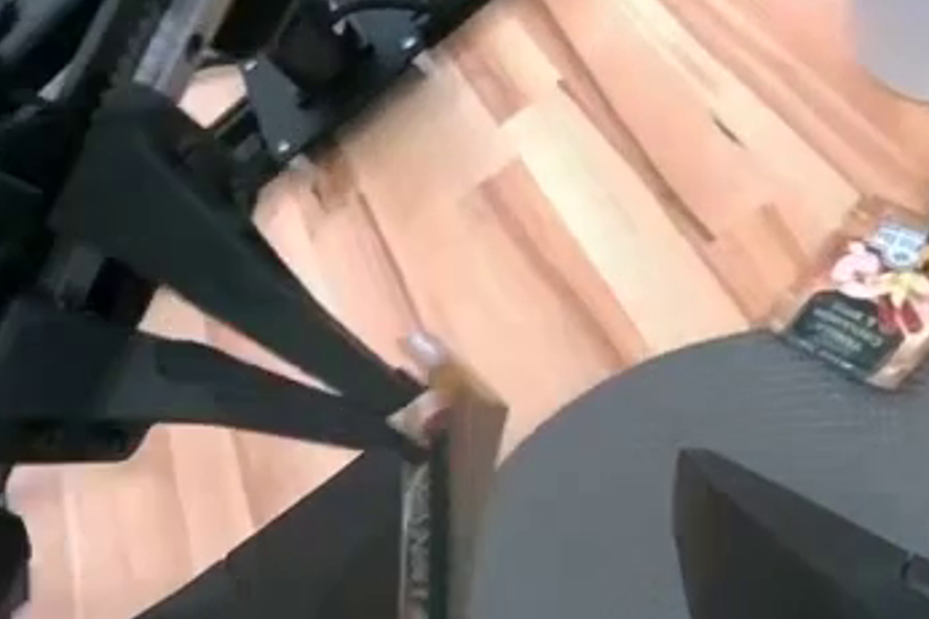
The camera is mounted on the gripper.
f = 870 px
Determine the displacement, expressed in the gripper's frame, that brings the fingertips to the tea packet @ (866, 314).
Right by 15.1 cm, down by 5.9 cm, forward by 23.4 cm
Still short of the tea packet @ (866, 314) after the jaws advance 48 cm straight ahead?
Nope
